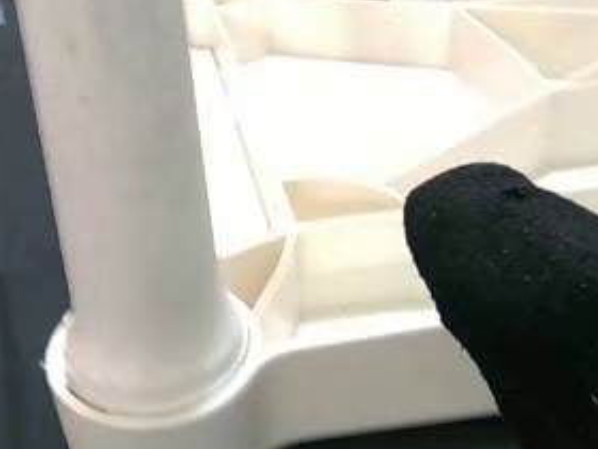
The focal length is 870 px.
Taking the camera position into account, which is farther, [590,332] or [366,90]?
[366,90]

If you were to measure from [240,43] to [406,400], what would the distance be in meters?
0.254

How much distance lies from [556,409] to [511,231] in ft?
0.055

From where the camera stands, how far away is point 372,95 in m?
0.400

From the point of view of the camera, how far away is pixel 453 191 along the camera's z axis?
0.328ft

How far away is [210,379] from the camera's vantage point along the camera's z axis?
205 mm

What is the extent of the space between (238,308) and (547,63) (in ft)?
0.811

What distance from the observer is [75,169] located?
17.8cm

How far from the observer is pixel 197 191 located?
18.8 cm

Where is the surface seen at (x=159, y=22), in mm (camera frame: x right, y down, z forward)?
(-27, -39, 167)

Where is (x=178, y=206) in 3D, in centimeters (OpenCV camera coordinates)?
(-2.6, -0.4, 18.5)

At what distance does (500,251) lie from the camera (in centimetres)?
8.9

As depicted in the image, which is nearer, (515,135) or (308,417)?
(308,417)

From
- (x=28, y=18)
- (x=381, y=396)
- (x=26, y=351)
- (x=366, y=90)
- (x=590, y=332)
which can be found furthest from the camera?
(x=366, y=90)

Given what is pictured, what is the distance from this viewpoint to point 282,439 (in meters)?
0.235

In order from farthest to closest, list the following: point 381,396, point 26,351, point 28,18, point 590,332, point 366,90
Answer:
1. point 366,90
2. point 26,351
3. point 381,396
4. point 28,18
5. point 590,332

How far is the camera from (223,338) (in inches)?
8.12

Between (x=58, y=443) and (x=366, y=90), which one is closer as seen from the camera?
(x=58, y=443)

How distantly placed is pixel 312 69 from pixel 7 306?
20.1 cm

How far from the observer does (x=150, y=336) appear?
19.5cm

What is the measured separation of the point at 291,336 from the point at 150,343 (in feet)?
0.186

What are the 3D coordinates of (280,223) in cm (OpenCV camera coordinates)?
(-0.6, 0.0, 25.4)

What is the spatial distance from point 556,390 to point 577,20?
1.160ft
